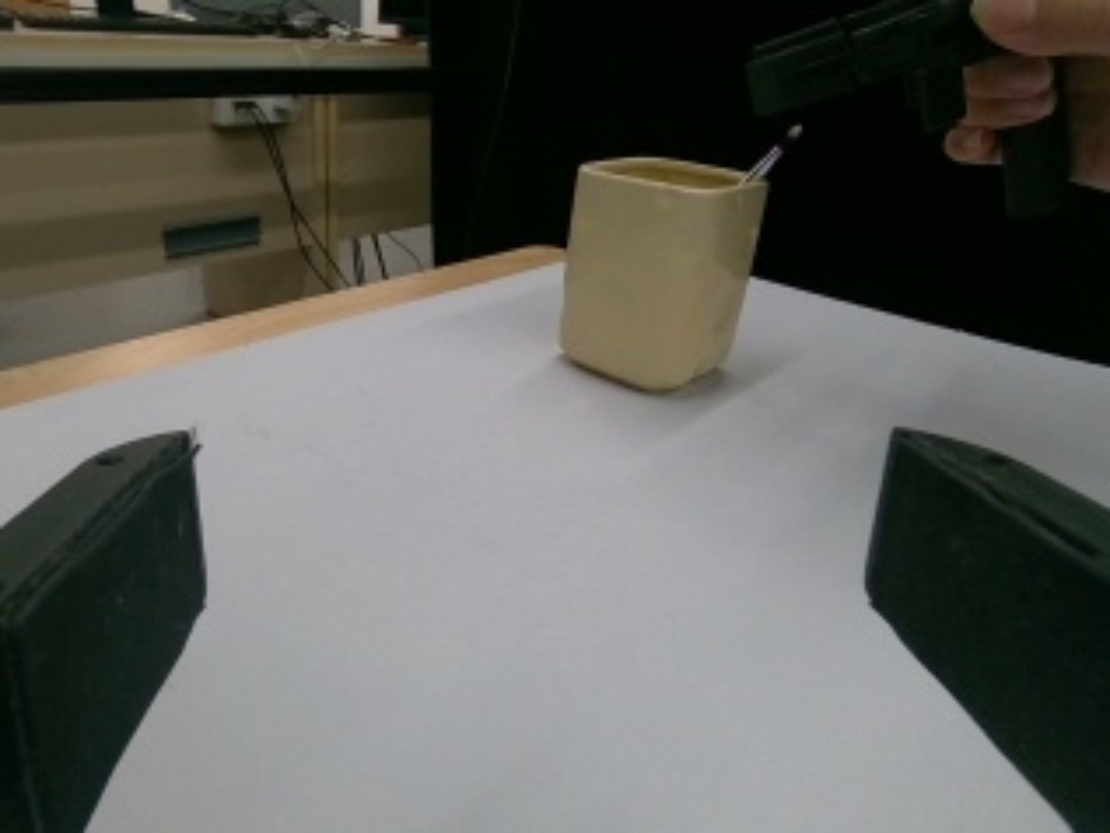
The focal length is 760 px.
Prompt: Tell me the width of the cup in the real world. Report lengths in centimetres. Reply in plain English.
Response: I'd put it at 9.2 centimetres.

Prompt: Depth of the cup from the viewer (centimetres)? Reply in plain English.
Response: Estimated at 36.4 centimetres.

